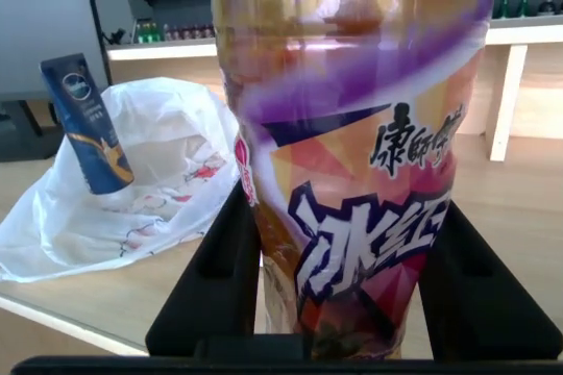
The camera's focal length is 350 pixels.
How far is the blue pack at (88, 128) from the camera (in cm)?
40.3
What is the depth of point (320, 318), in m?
0.09
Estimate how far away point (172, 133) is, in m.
0.56
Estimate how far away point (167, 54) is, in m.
0.61
